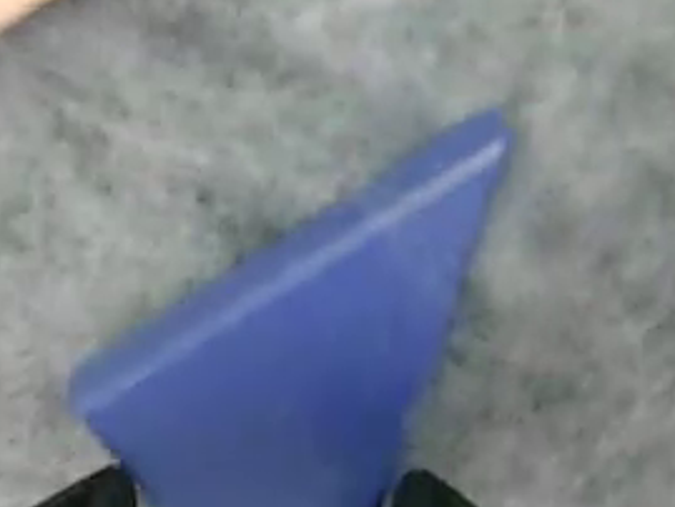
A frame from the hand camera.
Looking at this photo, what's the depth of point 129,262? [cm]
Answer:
11.8 cm
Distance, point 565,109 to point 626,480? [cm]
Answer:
4.6 cm
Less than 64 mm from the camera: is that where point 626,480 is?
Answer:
no
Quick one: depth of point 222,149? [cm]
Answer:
11.4 cm
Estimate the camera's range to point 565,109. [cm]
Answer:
11.7 cm
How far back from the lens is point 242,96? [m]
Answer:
0.113 m
